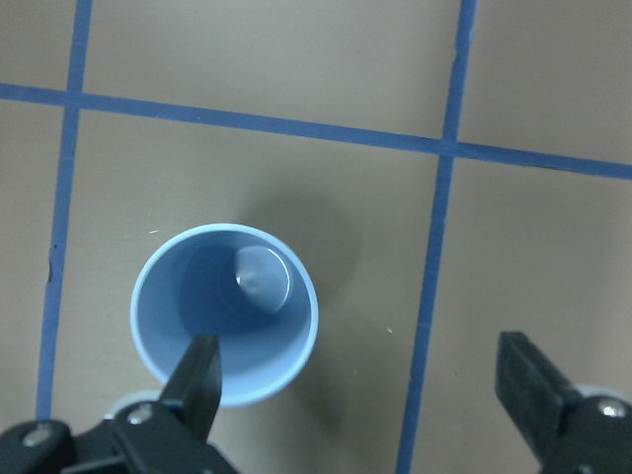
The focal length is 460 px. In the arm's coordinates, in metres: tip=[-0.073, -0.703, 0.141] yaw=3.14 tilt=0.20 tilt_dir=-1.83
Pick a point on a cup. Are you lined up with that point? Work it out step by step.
Cup: at (227, 280)
Where the gripper would land: (336, 294)
Error right in the image ≈ -0.069 m
Error up in the image ≈ 0.010 m
Image right, in the arm's axes = (cos(yaw), sin(yaw)) = (cos(3.14), sin(3.14)) = (-1.000, 0.002)
Image up, in the arm's axes = (-sin(yaw), cos(yaw)) = (-0.002, -1.000)
Move = error right × image right + error up × image up = -0.069 × (-1.000, 0.002) + 0.010 × (-0.002, -1.000) = (0.069, -0.010) m
Goal = tip + move = (-0.073, -0.703) + (0.069, -0.010) = (-0.004, -0.713) m
Distance to move = √(0.069² + (-0.010)²) = 0.070 m
Lined up (within 0.02 m)? 0.070 ≥ 0.02, so no
